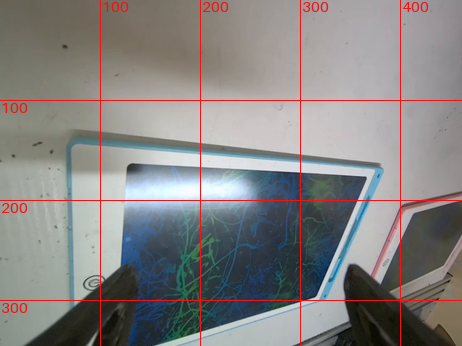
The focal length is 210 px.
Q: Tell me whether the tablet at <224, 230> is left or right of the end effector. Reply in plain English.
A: I'd say left.
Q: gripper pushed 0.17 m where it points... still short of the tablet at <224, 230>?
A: No
